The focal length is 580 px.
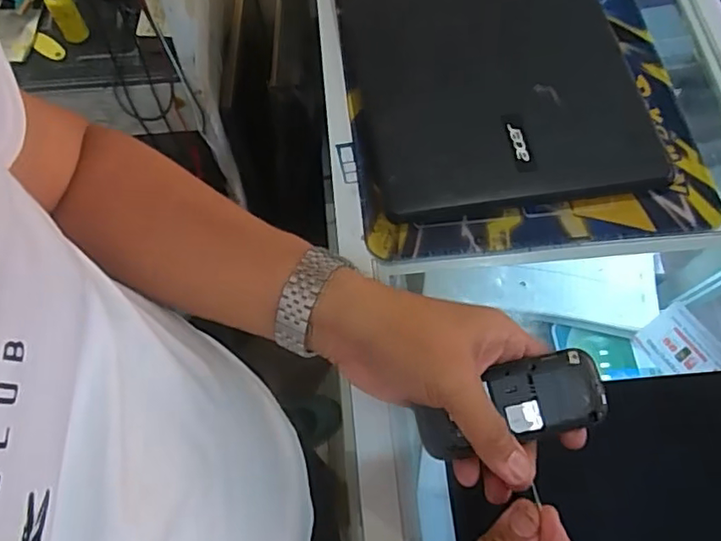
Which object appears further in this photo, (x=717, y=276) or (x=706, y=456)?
(x=717, y=276)

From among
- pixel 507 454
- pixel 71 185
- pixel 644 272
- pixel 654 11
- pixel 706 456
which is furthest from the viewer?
pixel 654 11

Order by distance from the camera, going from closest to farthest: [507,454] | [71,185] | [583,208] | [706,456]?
[507,454] < [71,185] < [706,456] < [583,208]

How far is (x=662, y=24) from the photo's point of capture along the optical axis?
74.1 cm

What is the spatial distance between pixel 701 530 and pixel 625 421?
0.261 feet

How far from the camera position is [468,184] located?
0.457m

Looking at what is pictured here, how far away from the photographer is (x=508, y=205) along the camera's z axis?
0.463 meters

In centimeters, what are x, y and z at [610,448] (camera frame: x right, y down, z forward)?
(17.9, 12.6, 42.2)

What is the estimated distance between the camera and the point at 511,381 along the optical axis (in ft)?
1.106

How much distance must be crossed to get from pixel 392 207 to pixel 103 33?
67.6 cm

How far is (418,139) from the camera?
0.467 metres

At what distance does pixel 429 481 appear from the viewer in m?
0.583

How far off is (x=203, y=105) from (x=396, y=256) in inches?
23.16

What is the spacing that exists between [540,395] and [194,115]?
749mm

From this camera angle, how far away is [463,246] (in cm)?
46.3

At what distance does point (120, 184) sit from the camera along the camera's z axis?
36.7 centimetres

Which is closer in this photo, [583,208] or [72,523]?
[72,523]

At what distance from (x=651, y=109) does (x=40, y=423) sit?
52.7 cm

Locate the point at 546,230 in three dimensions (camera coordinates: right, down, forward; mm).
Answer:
(152, -33, 471)

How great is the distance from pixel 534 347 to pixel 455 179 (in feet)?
0.538

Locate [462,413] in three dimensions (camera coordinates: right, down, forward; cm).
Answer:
(5.2, 7.3, 30.2)

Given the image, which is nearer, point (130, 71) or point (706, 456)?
point (706, 456)

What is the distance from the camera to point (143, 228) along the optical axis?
0.367 m
